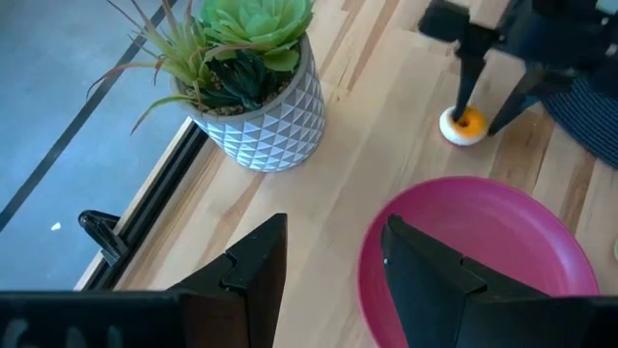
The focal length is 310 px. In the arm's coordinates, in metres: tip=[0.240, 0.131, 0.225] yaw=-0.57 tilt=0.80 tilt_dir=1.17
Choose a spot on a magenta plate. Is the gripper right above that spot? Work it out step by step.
Magenta plate: pixel (470, 212)
Where the gripper would land: (360, 288)
Error right in the image ≈ 0.114 m
Error up in the image ≈ 0.071 m
Image right, in the arm's axes = (cos(yaw), sin(yaw)) = (cos(-0.57), sin(-0.57)) = (0.842, -0.540)
Image up, in the arm's axes = (-sin(yaw), cos(yaw)) = (0.540, 0.842)
Move = error right × image right + error up × image up = 0.114 × (0.842, -0.540) + 0.071 × (0.540, 0.842) = (0.134, -0.002) m
Target = tip + move = (0.240, 0.131) + (0.134, -0.002) = (0.374, 0.129) m
Distance to move = √(0.134² + (-0.002)²) = 0.134 m
Lined up (within 0.02 m)? 0.134 ≥ 0.02, so no
